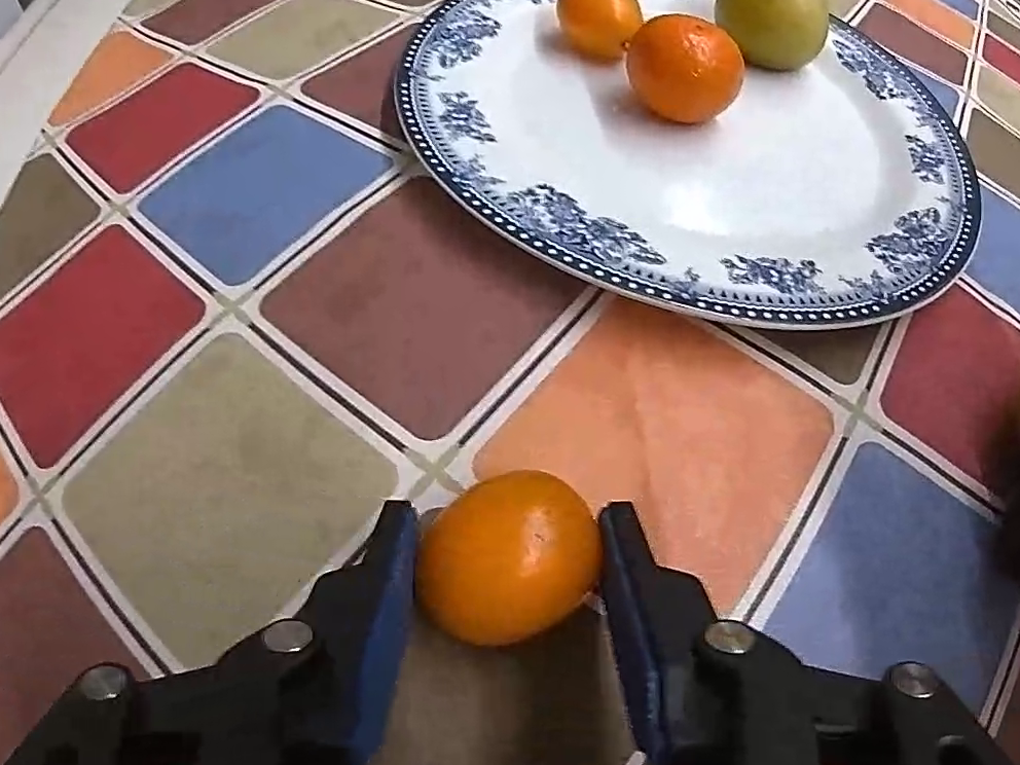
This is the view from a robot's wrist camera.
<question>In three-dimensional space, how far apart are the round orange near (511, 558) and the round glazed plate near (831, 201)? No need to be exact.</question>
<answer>Between the round orange near (511, 558) and the round glazed plate near (831, 201), the distance is 6 inches.</answer>
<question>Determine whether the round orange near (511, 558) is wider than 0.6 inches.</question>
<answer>yes</answer>
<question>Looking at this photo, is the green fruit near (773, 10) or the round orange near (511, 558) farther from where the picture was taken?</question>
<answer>When the green fruit near (773, 10) and the round orange near (511, 558) are compared by camera distance, the farther is the green fruit.</answer>
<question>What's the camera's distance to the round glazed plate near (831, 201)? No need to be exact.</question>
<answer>From the viewpoint of this photo, the round glazed plate near (831, 201) is 7 inches away.</answer>
